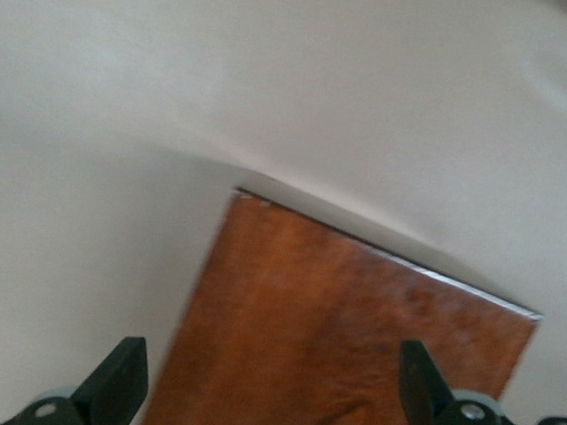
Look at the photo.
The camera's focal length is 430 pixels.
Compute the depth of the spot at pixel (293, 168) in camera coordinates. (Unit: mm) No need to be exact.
524 millimeters
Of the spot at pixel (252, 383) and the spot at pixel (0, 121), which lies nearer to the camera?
the spot at pixel (252, 383)
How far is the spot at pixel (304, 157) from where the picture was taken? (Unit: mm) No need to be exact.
522 millimeters
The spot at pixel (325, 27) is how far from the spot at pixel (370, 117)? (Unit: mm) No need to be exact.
118 millimeters
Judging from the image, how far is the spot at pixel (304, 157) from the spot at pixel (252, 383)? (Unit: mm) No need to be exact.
277 millimeters
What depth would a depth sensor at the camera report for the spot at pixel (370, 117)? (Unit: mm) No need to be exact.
515 millimeters
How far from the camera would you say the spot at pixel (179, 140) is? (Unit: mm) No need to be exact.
520 millimeters
